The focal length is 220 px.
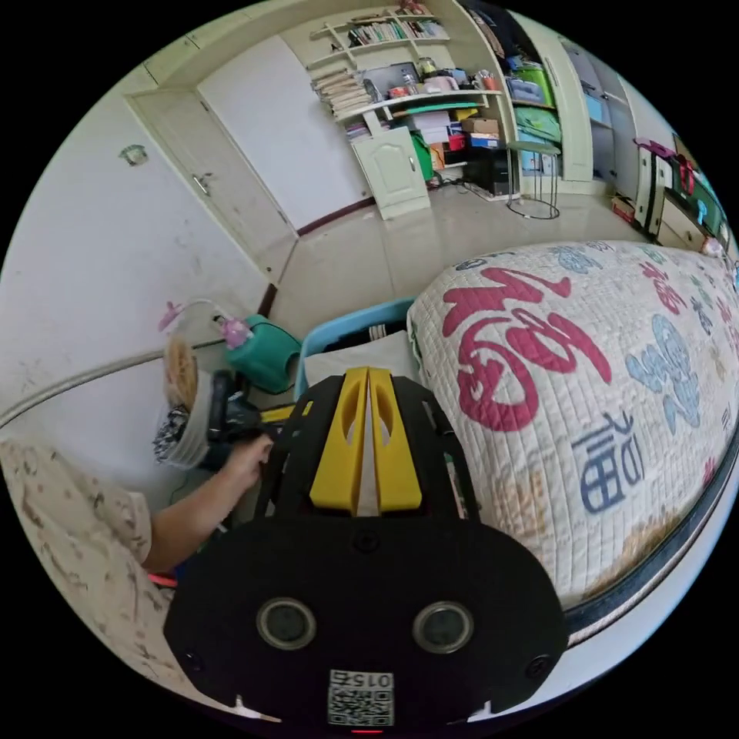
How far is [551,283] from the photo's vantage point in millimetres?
225

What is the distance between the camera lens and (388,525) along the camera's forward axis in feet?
0.162

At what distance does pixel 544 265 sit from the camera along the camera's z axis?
247 millimetres

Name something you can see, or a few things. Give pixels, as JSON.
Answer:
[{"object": "quilted bed cover", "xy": [585, 385]}]
